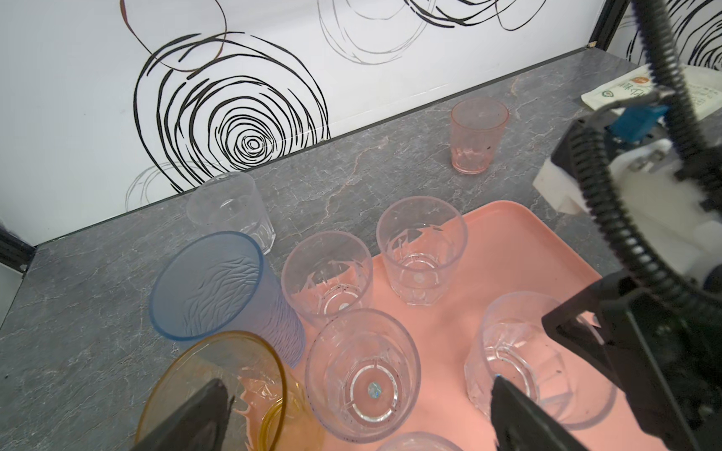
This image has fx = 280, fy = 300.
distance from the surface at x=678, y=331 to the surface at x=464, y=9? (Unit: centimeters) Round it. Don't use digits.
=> fifty-five centimetres
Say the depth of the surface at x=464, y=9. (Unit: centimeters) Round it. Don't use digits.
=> fifty centimetres
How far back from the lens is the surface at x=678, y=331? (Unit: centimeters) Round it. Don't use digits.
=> twelve centimetres
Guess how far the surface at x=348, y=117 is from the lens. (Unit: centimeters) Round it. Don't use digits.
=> fifty-six centimetres
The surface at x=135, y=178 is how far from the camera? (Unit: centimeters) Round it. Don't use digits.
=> fifty centimetres
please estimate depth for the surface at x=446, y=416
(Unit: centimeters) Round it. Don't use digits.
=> twenty-five centimetres
